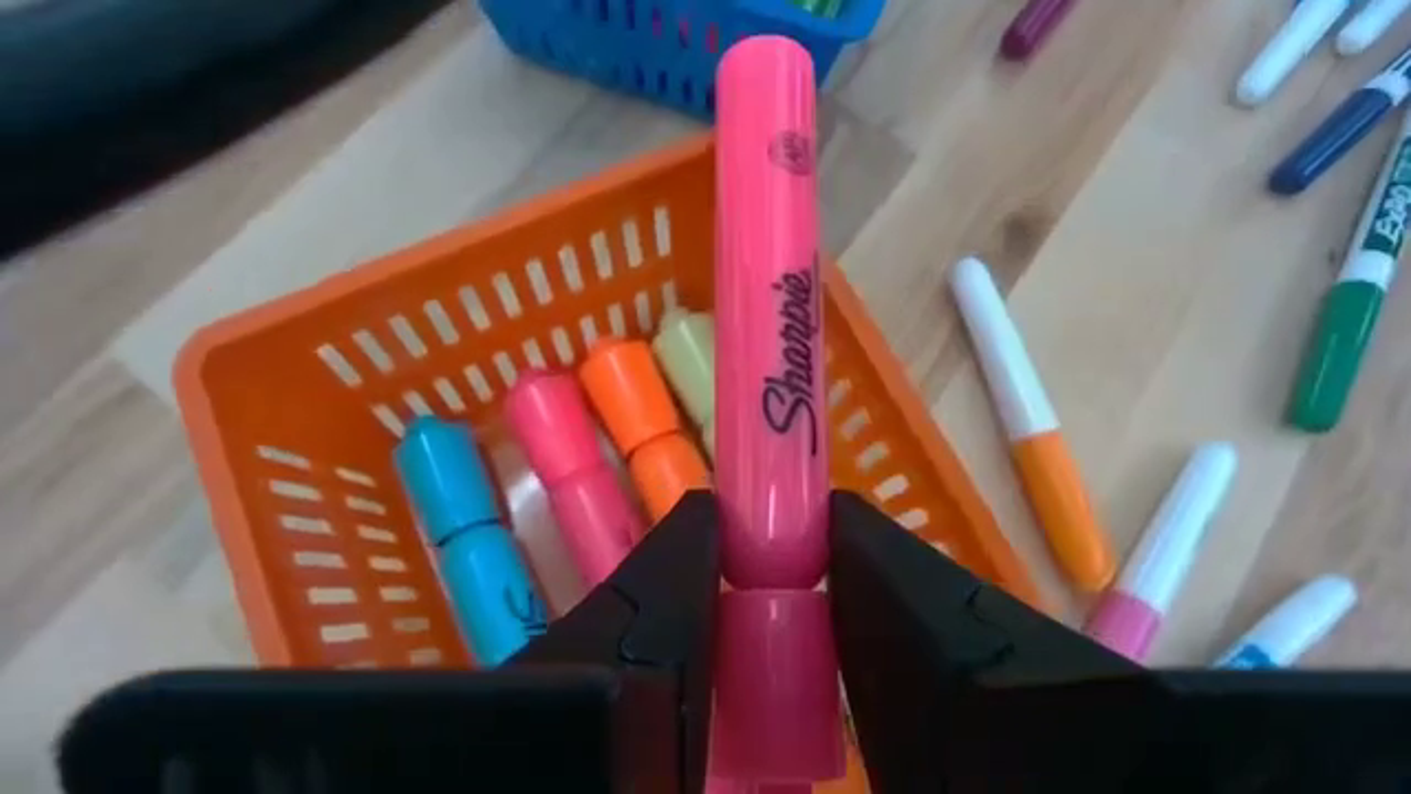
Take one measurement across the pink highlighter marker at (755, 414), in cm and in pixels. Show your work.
Physical size ≈ 1.6 cm
Endpoints: (715, 414), (825, 414)
Size in the image = 825 − 715 = 110 px
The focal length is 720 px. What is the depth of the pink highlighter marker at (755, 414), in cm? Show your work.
Depth = focal length × physical size / size in the image = 720 × 1.6 / 110 = 10.5 cm
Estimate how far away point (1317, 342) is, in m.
0.194
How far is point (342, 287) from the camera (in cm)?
12.9
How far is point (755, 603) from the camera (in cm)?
9.1
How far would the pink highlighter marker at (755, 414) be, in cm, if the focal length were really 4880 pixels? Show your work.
Depth = focal length × physical size / size in the image = 4880 × 1.6 / 110 = 71.0 cm
